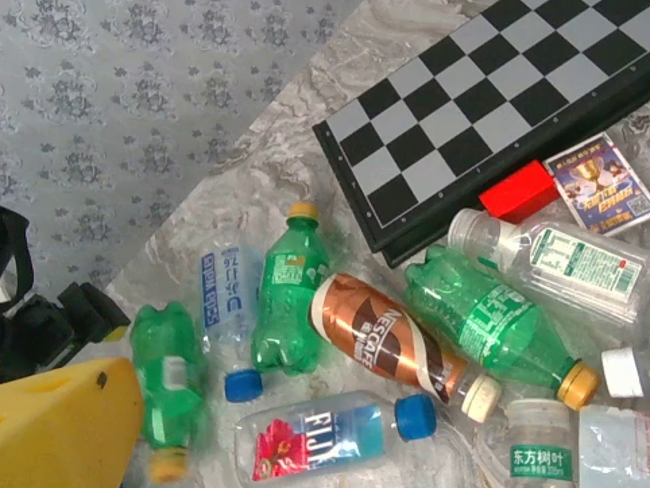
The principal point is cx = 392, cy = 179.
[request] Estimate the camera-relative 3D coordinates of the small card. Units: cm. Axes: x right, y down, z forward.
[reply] 17.5, 1.6, 42.6
